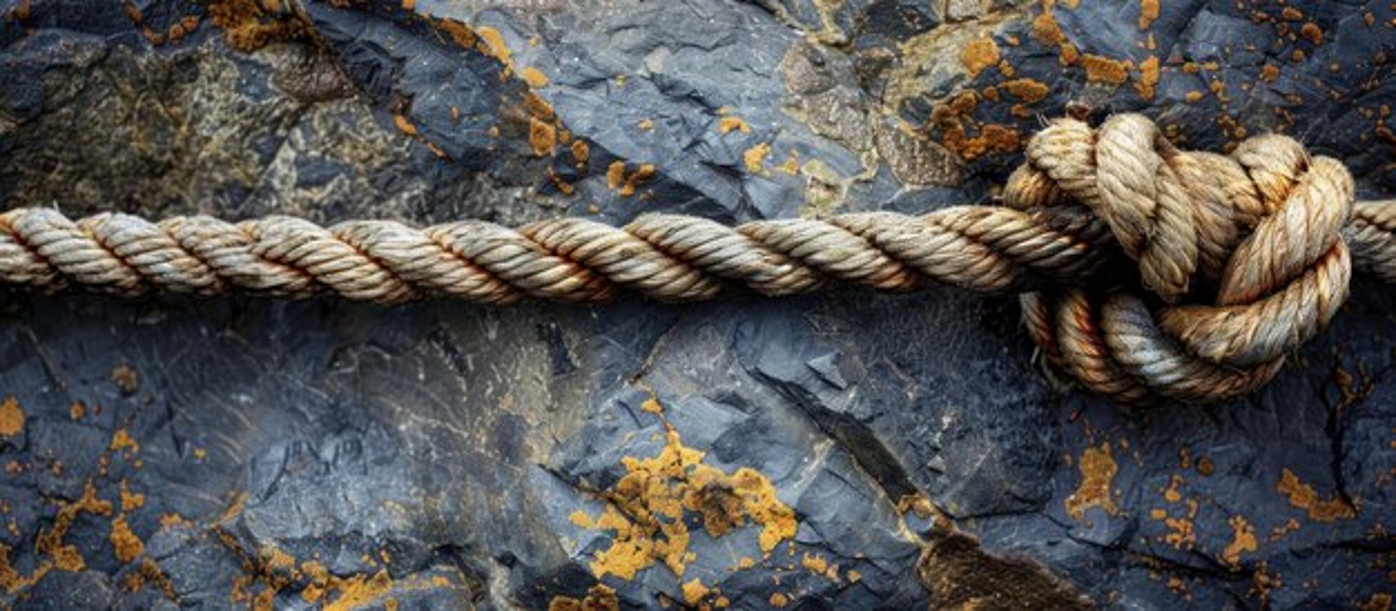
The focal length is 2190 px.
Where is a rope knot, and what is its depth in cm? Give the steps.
Pixel: (1187, 257)
Edges: (1009, 204), (1348, 270)
Size in pixels = sqrt((1348 - 1009)^2 + (270 - 204)^2) = 345 px
Real size: about 10.0 cm
Depth = focal length * real size / size in pixels = 2190 * 10.0 / 345 = 63.5 cm
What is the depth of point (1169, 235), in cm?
62.6
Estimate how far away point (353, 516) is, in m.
0.69
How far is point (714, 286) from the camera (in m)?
0.66
